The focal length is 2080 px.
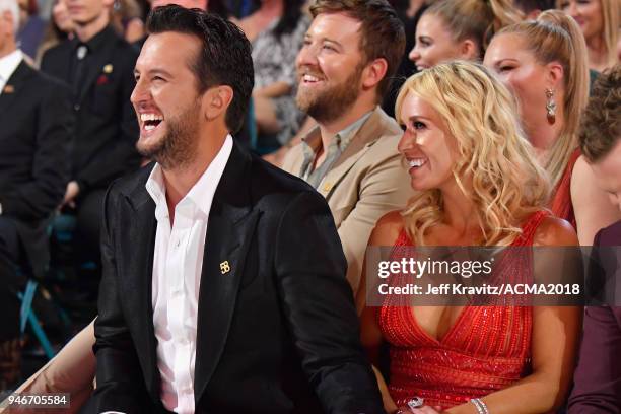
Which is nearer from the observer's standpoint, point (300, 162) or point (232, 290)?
point (232, 290)

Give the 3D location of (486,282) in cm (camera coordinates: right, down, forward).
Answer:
(42, 18, 500)

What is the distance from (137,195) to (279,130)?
4680 millimetres

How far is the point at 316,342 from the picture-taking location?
15.1ft

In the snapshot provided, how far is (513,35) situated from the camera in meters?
6.47

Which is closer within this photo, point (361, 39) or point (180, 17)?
point (180, 17)

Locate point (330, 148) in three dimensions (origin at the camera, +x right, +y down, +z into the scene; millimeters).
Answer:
(62, -184, 6543)

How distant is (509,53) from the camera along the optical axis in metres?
6.41

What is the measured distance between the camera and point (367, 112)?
6.78 metres

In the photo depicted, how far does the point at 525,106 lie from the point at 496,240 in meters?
1.45

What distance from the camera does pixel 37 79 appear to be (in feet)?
29.2

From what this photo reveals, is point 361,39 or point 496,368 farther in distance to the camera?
point 361,39

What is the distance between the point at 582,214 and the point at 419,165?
667mm

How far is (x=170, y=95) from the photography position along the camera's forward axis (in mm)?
4898

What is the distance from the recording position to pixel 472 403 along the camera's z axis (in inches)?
190

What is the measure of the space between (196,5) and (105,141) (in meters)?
0.94

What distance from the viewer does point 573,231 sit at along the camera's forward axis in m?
4.98

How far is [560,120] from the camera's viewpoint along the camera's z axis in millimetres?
6340

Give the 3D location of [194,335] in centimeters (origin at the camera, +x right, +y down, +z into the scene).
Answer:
(-27, 29, 477)

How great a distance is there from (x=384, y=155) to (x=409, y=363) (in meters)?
1.12

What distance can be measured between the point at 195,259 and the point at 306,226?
0.96 ft
